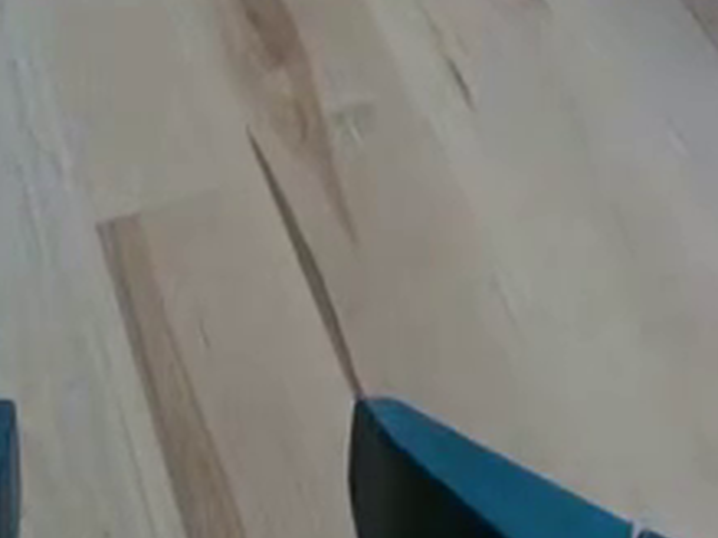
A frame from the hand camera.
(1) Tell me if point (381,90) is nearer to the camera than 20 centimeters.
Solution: no
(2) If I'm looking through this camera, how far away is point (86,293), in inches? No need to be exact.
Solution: ~10 inches
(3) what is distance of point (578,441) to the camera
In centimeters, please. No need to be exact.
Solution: ~23 centimeters
